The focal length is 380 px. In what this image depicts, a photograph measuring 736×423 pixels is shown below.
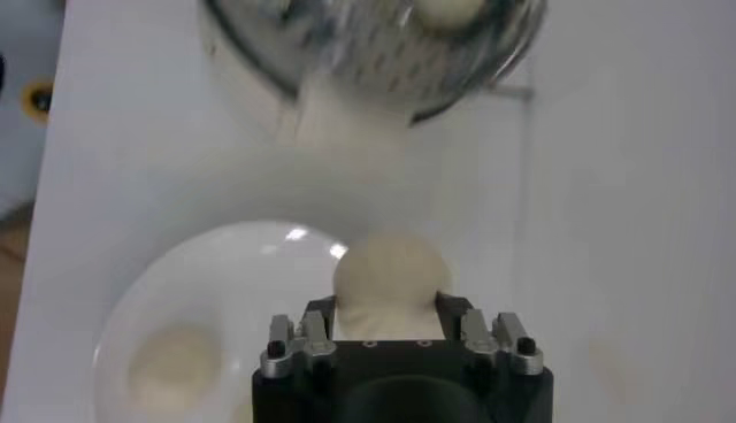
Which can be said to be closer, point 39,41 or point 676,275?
point 676,275

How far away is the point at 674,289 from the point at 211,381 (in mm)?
504

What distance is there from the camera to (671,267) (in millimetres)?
402

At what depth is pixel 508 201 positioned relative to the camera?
567 mm

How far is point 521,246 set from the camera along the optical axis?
0.574 metres

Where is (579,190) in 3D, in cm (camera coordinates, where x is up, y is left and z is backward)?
(3.9, -28.3, -51.2)

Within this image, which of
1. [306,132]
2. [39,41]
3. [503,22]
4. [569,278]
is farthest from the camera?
[39,41]

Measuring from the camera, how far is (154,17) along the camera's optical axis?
401 mm

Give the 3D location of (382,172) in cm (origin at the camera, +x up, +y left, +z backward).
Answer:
(5.9, -1.5, -49.3)

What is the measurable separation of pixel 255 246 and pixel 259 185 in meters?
0.071

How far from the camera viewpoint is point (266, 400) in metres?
0.137

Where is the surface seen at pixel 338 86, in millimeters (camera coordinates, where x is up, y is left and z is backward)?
(90, 22, -259)

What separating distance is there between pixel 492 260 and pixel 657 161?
231 millimetres

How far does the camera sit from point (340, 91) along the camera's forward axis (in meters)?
0.260

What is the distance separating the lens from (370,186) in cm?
48.6

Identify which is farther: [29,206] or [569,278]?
[29,206]

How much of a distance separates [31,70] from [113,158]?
1.972 feet

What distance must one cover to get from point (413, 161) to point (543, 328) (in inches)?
11.85

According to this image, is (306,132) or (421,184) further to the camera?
(421,184)

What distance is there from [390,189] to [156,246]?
0.278 m

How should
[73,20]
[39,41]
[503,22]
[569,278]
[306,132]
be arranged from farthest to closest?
[39,41]
[569,278]
[73,20]
[503,22]
[306,132]

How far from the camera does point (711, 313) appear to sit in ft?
1.203

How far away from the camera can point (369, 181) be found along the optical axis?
0.486 meters
